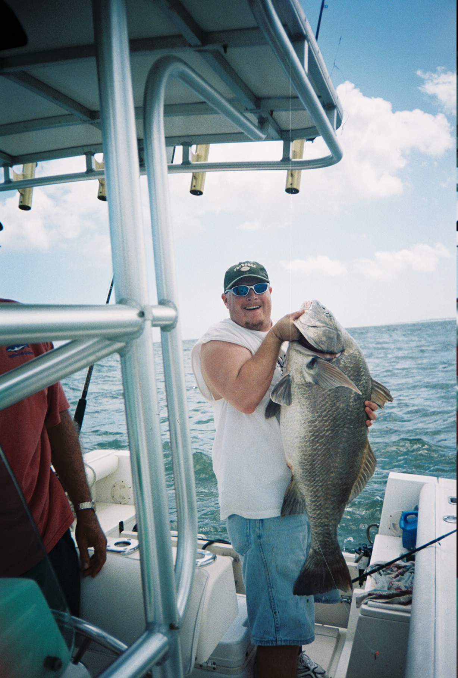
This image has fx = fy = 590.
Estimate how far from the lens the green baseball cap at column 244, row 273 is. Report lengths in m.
It's roughly 2.280 m from the lens.

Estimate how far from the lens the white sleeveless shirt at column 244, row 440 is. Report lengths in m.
It's roughly 2.295 m from the lens.

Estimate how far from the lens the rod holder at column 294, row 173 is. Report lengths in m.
It's roughly 2.102 m from the lens.

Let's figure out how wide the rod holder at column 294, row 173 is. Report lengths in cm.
It measures about 4.6 cm.

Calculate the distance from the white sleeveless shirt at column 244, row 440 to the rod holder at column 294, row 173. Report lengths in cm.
Just about 101.8 cm.

